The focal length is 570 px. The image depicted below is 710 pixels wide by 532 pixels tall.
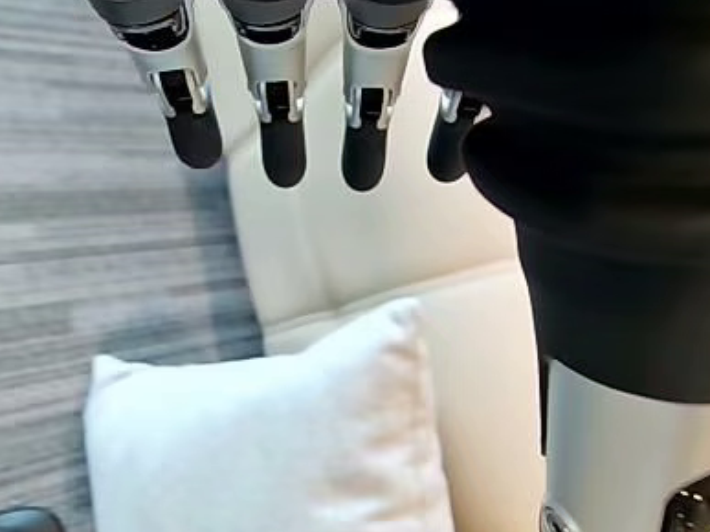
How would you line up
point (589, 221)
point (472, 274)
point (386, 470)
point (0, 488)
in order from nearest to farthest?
point (589, 221) → point (386, 470) → point (472, 274) → point (0, 488)

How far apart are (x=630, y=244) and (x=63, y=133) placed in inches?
26.39

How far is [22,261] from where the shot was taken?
55.8cm

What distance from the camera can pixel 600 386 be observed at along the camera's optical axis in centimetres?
5.9

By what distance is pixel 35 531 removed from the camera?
488 mm

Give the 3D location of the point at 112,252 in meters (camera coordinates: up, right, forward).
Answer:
(0.016, -0.264, 0.607)

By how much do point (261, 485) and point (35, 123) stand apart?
481 mm

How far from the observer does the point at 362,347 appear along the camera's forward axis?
1.039 feet

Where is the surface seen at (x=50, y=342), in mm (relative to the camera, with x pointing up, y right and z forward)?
(-76, -306, 553)

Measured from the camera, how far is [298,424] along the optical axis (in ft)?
1.065

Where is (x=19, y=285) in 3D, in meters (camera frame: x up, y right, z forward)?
(-0.019, -0.336, 0.551)

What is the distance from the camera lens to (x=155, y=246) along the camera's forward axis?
2.071ft

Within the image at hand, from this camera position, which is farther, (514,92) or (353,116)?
(353,116)

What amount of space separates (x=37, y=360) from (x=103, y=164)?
0.225 m

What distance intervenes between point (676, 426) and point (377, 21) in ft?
0.342

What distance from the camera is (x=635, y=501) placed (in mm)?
62

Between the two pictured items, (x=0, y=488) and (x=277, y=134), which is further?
(x=0, y=488)

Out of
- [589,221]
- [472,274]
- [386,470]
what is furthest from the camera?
[472,274]

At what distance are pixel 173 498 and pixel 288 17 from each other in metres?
0.354

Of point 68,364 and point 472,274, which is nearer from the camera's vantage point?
point 472,274

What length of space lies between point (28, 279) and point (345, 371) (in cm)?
40.7

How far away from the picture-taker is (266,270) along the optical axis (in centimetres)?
59.3

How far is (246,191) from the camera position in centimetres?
61.6
